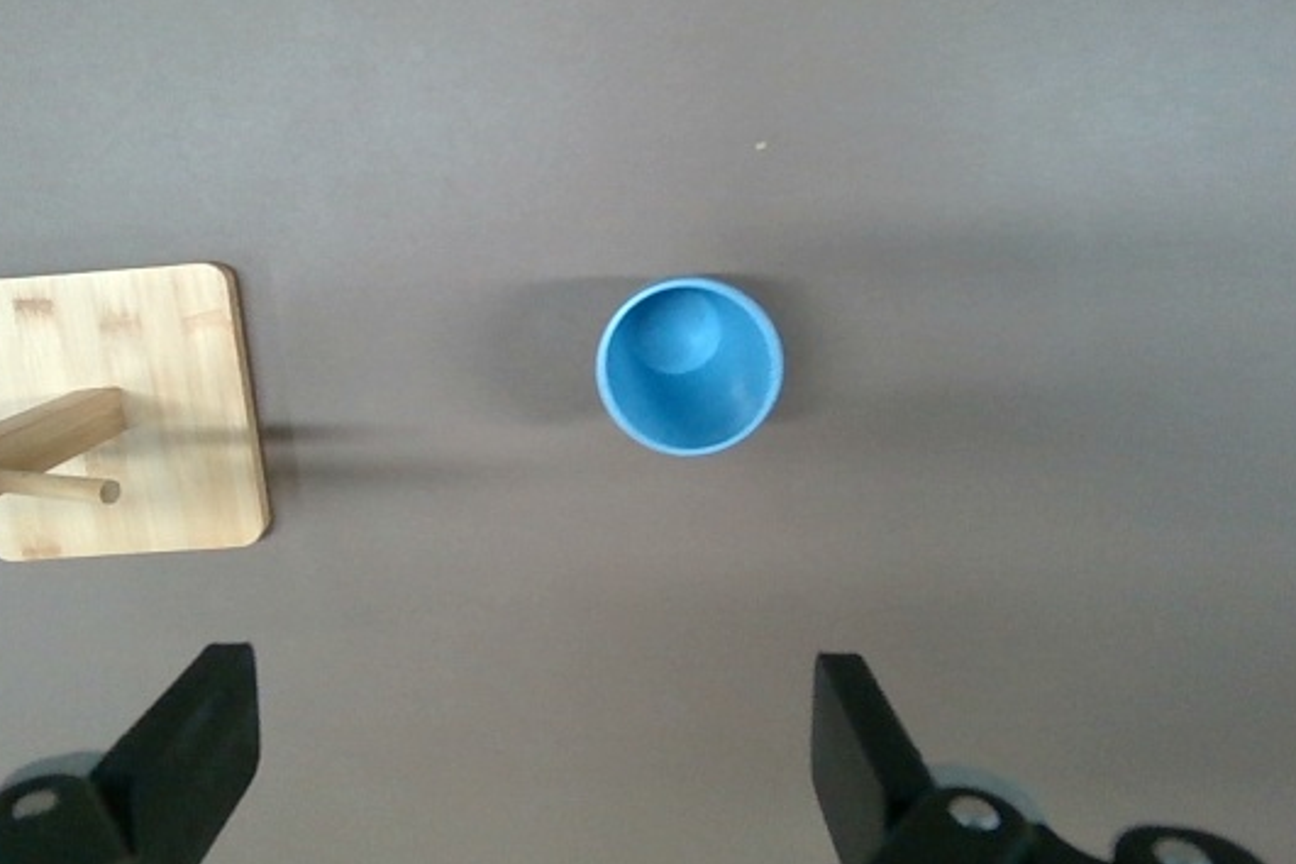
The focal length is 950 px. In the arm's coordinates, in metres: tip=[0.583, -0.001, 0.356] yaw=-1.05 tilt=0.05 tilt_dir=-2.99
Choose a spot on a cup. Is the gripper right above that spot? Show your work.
Cup: at (689, 350)
Spot straight below the gripper: (589, 373)
Offset right in the image ≈ 0.054 m
Offset up in the image ≈ 0.013 m
Image right, in the arm's axes = (cos(yaw), sin(yaw)) = (cos(-1.05), sin(-1.05)) = (0.498, -0.867)
Image up, in the arm's axes = (-sin(yaw), cos(yaw)) = (0.867, 0.498)
Move = offset right × image right + offset up × image up = 0.054 × (0.498, -0.867) + 0.013 × (0.867, 0.498) = (0.038, -0.040) m
New position = tip + move = (0.583, -0.001) + (0.038, -0.040) = (0.621, -0.041) m
Distance to move = √(0.038² + (-0.040)²) = 0.055 m
Lined up (within 0.02 m)? 0.055 ≥ 0.02, so no
